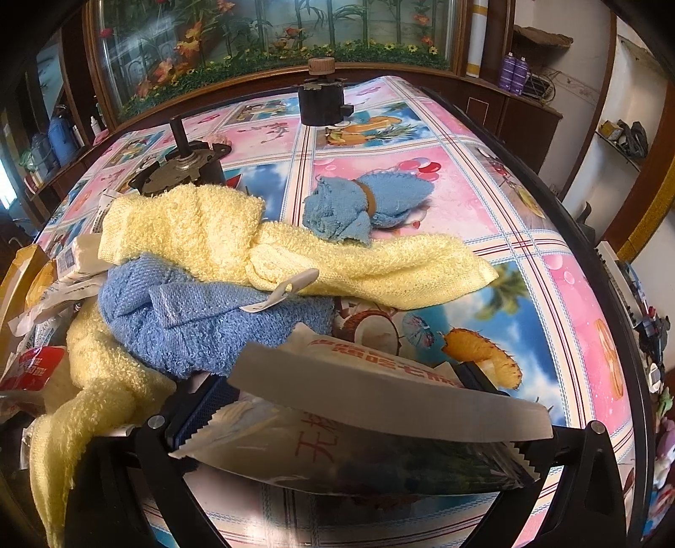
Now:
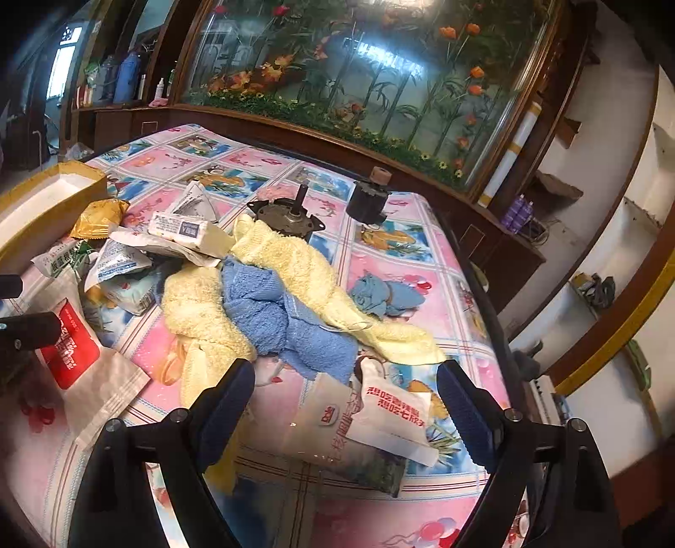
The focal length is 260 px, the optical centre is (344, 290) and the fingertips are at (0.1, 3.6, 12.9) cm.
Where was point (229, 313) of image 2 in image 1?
[117, 341]
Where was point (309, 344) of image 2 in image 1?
[218, 357]
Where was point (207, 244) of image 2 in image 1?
[90, 263]
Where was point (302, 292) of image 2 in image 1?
[201, 262]
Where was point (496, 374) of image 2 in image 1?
[577, 274]
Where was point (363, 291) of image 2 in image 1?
[317, 209]
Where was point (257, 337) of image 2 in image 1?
[156, 361]
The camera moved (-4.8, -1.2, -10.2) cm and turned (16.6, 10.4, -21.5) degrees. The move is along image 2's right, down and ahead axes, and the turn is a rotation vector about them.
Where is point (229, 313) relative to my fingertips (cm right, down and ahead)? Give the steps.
Same point in image 1: (117, 341)
Lens distortion: too large to triangulate
Depth: about 16.1 cm
Right of the camera: about -7.6 cm
Down from the camera: about 1.6 cm
From the fingertips = (right, down, depth) - fingertips = (-7.6, 1.6, 16.1) - (0.1, 3.6, 12.9) = (-7.7, -2.0, 3.2) cm
If I closed now, would that point be between the fingertips? no
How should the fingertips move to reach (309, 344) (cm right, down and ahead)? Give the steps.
Same point in image 1: (218, 357)
Lens distortion: noticeable, but triangulation still works here
Without the rotation = (218, 357) rotated by (-16.6, -10.4, 21.5) degrees = (99, 383)
Shift in x = 99 - 309 = -210 px
Pixels from centre = 99 - 344 = -245 px
Depth = (focal length * move right - pixels from centre * move ahead) / shift = (260 * (-4.8) - (-245) * (-10.2)) / (-210) = (-1248 - 2499) / (-210) = -3747 / (-210) = 17.8 cm
Right of the camera = (x - centre x) * depth / focal length = (309 - 344) * 17.8 / 260 = -2.4 cm
Down from the camera = (y - centre y) * depth / focal length = (344 - 290) * 17.8 / 260 = 3.7 cm
From the fingertips = (right, down, depth) - fingertips = (-2.4, 3.7, 17.8) - (0.1, 3.6, 12.9) = (-2.5, 0.1, 4.9) cm
If I closed now, would that point be between the fingertips? no
